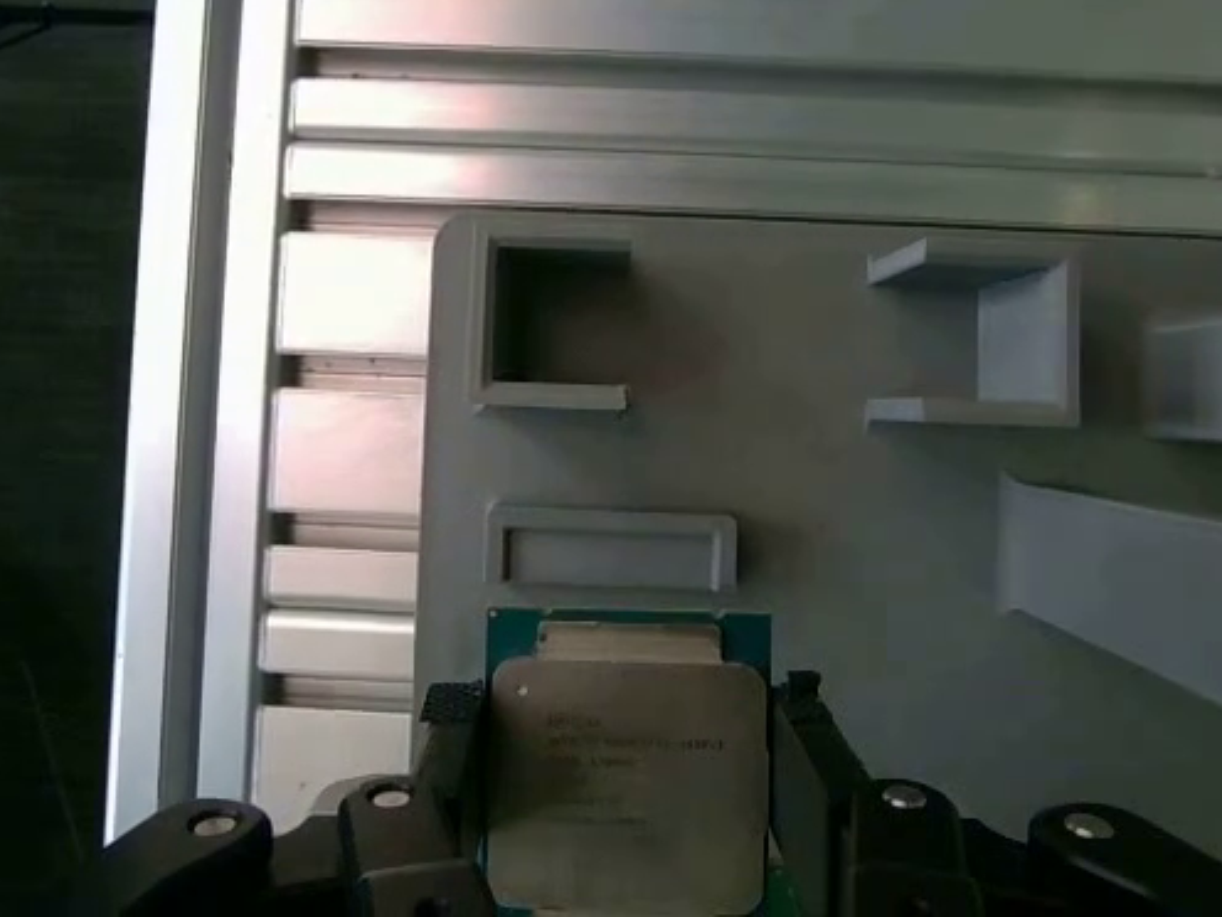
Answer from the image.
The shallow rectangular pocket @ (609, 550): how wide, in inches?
Around 0.7 in.
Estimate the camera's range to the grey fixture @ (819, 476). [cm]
Around 23.8 cm.
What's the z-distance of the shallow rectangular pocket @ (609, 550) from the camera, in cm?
Around 22.9 cm.
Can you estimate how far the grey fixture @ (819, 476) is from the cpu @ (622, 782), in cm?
Around 11.0 cm.
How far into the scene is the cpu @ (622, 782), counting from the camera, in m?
Around 0.148 m.
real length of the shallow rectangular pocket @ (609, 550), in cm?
Around 5.7 cm.
